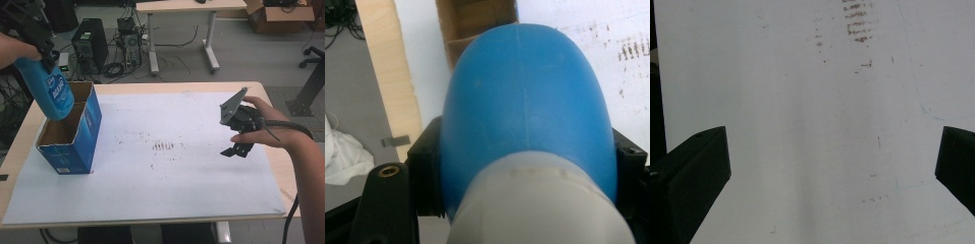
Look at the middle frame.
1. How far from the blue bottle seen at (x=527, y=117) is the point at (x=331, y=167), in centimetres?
roughly 148.3cm
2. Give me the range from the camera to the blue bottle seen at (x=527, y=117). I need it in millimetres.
Depth: 66mm.
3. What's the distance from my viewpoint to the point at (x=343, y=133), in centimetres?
Depth: 123.9cm.
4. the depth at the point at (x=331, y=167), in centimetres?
It's about 123.6cm away.
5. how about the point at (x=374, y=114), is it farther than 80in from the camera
no
